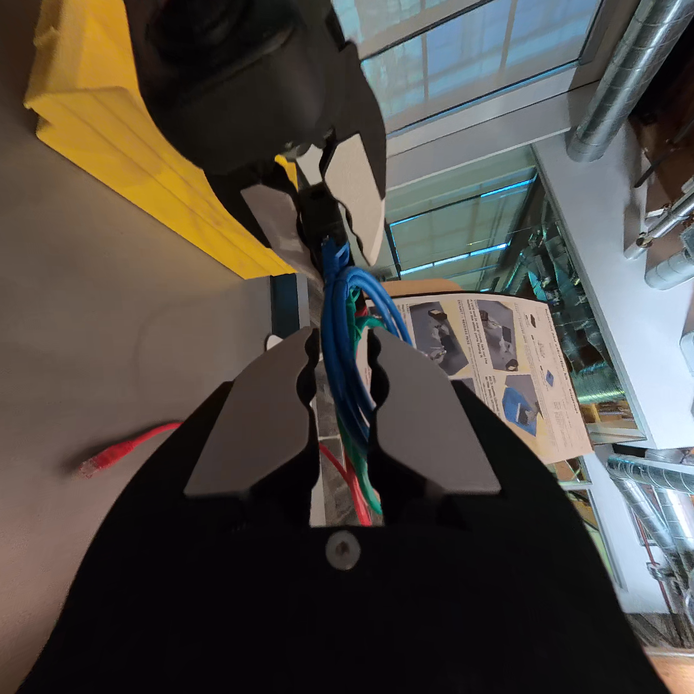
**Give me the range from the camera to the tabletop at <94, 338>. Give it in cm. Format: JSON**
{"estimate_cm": 24.3}

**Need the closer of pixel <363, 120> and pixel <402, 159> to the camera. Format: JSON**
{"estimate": "pixel <363, 120>"}

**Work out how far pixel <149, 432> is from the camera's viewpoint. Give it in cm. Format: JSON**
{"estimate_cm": 26.9}

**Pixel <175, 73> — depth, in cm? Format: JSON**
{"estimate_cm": 6.3}

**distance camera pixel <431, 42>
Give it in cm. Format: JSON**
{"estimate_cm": 236.0}

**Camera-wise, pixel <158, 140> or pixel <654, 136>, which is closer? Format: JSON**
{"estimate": "pixel <158, 140>"}

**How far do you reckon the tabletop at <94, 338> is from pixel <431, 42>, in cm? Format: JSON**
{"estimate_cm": 336.8}

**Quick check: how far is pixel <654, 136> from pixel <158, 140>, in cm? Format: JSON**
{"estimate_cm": 410.6}

